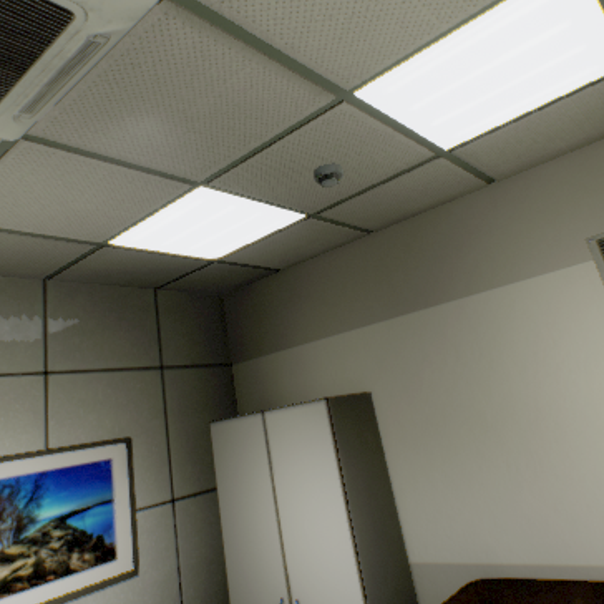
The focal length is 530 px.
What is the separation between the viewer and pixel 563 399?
342cm

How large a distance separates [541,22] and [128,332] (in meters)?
3.63

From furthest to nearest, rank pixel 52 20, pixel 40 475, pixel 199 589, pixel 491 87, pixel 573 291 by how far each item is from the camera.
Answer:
1. pixel 199 589
2. pixel 40 475
3. pixel 573 291
4. pixel 491 87
5. pixel 52 20

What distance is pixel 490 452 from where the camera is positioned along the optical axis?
369 centimetres

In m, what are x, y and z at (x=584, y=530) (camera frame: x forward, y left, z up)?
(3.36, -1.58, -1.24)

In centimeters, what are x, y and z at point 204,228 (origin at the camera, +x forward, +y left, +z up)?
(349, 66, 51)

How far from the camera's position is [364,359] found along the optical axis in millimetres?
4293

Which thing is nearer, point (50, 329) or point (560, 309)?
point (560, 309)

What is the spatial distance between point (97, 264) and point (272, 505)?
2.12 metres

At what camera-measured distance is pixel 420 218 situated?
4.02 meters

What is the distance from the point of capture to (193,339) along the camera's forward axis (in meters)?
4.91

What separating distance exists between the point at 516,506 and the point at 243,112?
291 centimetres

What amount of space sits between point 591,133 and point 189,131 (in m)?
2.41

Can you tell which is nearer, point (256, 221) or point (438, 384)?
point (256, 221)

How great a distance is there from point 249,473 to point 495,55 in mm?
3285

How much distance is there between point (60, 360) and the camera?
12.8 ft

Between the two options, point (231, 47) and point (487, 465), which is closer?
point (231, 47)

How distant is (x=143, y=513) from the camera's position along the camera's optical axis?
13.6 ft

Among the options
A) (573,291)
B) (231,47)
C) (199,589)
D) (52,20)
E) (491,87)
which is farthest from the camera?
(199,589)

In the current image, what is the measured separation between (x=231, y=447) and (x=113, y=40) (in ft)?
11.0

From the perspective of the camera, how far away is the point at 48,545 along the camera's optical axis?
3.58 metres

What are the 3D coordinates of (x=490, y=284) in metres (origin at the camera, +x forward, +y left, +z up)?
(3.69, -1.26, 0.15)

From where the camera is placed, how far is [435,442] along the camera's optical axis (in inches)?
154
